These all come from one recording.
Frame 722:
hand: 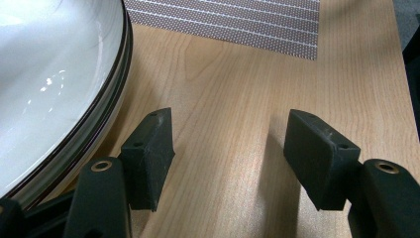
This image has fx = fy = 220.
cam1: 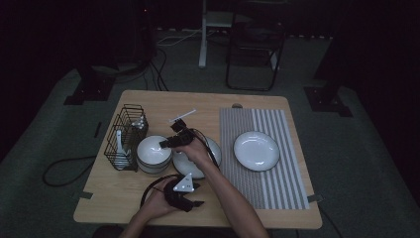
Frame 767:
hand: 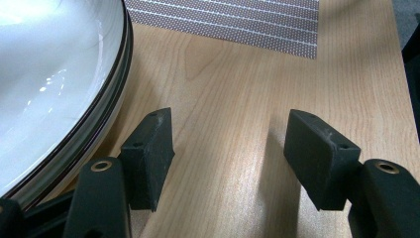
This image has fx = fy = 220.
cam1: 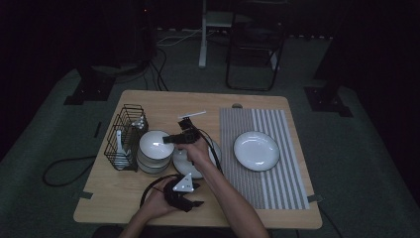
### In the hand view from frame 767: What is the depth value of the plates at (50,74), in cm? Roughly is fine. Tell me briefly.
The plates at (50,74) appear at a camera distance of 11cm.

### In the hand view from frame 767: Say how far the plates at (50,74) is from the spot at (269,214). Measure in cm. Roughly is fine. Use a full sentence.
Measured in 3D, the distance from the plates at (50,74) to the spot at (269,214) is 13cm.

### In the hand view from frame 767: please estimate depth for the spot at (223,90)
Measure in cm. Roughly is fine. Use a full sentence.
The estimated depth of the spot at (223,90) from the camera is 12cm.

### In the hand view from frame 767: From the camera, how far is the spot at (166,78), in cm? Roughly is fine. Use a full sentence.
The spot at (166,78) has a depth from the camera of 13cm.

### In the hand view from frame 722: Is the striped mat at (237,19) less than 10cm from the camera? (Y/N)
N

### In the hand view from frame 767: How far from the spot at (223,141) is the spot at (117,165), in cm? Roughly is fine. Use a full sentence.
The Euclidean distance from the spot at (117,165) to the spot at (223,141) measures 6cm.

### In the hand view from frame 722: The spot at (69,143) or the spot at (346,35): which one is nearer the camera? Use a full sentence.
Looking at the spot at (69,143) and the spot at (346,35), the camera sits closer to the spot at (69,143).

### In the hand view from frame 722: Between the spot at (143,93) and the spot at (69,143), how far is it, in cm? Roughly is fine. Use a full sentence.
The direct distance between the spot at (69,143) and the spot at (143,93) works out to 6cm.

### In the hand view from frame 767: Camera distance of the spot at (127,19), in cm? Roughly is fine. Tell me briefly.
The spot at (127,19) is at a depth of 10cm.

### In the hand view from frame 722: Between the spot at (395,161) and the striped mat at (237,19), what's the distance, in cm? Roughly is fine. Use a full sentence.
A straight line from the spot at (395,161) to the striped mat at (237,19) would be 13cm long.

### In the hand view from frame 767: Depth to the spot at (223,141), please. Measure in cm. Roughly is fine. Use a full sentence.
From where the picture was taken, the spot at (223,141) is about 11cm away.

